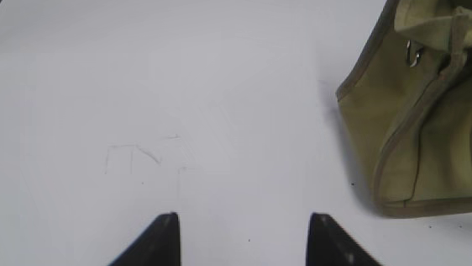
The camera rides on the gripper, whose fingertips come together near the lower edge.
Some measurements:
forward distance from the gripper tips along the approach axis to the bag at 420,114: 204 millimetres
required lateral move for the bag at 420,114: right
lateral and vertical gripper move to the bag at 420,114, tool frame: right: 137 millimetres and down: 24 millimetres
